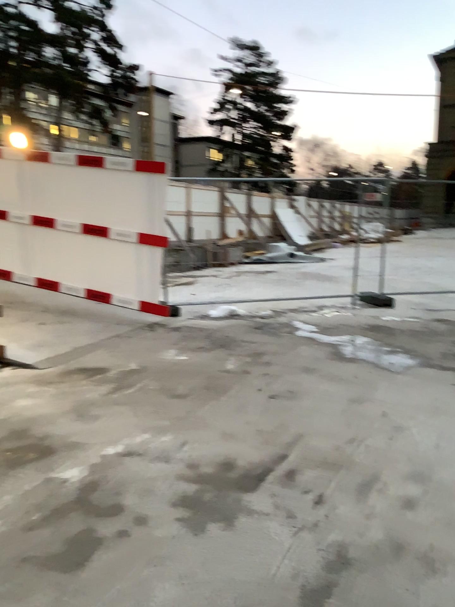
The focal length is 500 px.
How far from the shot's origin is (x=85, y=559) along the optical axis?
2145mm

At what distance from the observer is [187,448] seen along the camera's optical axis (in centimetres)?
317

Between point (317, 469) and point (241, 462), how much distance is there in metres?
0.45

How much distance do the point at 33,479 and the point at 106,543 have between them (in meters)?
0.75

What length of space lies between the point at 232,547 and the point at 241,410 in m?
1.57

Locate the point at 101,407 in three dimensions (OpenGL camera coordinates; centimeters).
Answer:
(-94, -83, -378)

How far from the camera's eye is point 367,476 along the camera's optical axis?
9.30ft

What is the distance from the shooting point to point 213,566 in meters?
2.11

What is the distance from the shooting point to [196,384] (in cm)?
429

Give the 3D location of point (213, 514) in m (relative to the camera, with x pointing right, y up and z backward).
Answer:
(-0.07, -1.07, -2.48)

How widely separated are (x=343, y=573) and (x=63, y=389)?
9.19ft

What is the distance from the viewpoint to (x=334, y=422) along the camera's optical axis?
3.55 meters

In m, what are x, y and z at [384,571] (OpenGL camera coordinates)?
(0.66, -1.15, -2.10)

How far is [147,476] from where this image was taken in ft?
9.26

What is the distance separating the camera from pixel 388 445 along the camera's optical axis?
3201mm

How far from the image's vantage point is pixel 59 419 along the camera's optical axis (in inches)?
140
